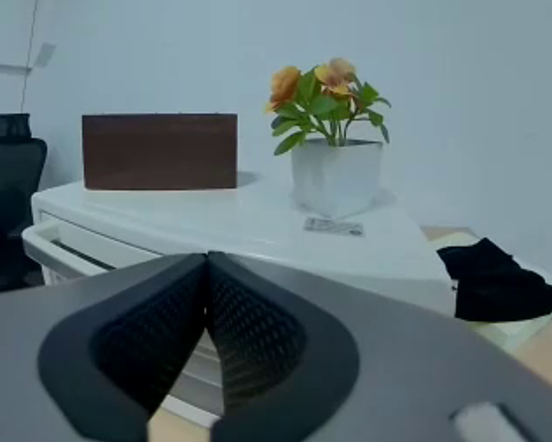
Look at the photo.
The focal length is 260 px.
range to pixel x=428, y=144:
85 centimeters.
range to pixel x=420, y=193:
92 centimeters.
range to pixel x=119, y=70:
103 centimeters.
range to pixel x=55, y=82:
117 centimeters.
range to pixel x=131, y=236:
22 centimeters.
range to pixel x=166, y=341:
8 centimeters.
